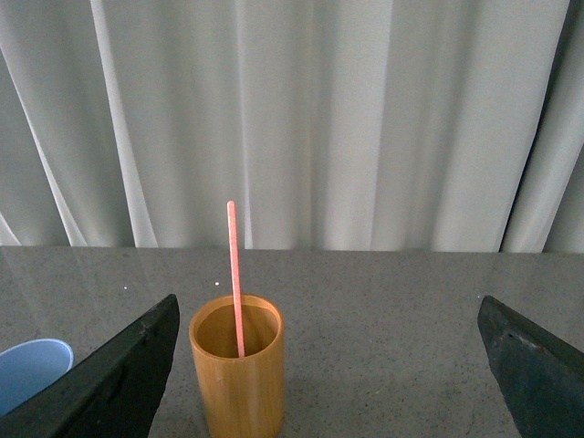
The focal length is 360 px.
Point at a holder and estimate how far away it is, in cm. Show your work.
Pixel: (237, 376)
Endpoints: (195, 367), (283, 365)
Apparent size = sqrt((283 - 195)^2 + (367 - 365)^2) = 88 px
Real size ≈ 7.4 cm
Distance = focal length * real size / apparent size = 360 * 7.4 / 88 = 30.3 cm
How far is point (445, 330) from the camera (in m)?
0.476
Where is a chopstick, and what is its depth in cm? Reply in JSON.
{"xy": [235, 274], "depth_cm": 33.2}
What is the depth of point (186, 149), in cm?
57.8
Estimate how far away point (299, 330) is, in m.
0.480
